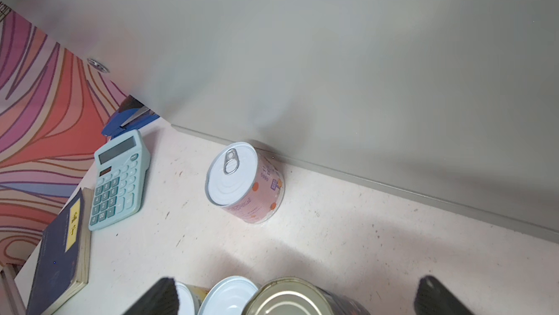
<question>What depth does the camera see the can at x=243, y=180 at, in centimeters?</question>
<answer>approx. 31 cm</answer>
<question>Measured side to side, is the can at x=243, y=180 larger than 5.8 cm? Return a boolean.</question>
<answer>true</answer>
